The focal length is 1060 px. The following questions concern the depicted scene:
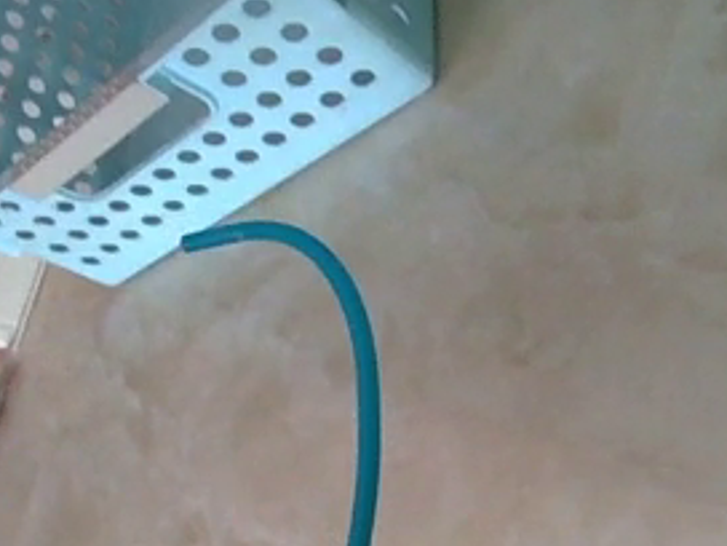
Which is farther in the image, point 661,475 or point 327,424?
point 327,424

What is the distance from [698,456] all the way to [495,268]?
3.61 inches

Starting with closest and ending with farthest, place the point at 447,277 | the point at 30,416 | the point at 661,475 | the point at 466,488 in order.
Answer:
the point at 661,475
the point at 466,488
the point at 447,277
the point at 30,416

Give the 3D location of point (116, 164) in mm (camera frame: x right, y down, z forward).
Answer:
(-91, -39, 393)

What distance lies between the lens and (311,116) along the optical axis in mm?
373

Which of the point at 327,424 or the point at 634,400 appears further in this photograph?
the point at 327,424

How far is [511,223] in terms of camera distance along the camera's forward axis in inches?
12.34

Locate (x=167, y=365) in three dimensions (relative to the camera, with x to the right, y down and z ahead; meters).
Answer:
(-0.079, 0.037, 0.420)

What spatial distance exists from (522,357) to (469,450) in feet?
0.097

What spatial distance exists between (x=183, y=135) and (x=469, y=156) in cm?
10.3

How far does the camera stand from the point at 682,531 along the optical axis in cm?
23.3

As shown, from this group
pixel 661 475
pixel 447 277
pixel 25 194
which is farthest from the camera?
pixel 25 194

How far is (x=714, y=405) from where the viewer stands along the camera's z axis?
242 mm

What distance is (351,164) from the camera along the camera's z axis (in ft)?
1.258

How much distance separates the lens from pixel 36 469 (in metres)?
0.466

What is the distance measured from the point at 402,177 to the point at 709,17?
0.110 m

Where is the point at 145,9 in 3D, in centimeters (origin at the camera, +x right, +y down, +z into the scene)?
(-11.2, -13.4, 55.6)

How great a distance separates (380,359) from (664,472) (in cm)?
10.9

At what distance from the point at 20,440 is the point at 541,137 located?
0.297 m

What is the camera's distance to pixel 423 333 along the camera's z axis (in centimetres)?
32.2

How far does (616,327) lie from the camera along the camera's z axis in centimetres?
27.1

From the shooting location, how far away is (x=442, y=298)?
322mm

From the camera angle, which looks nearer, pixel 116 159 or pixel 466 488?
pixel 466 488
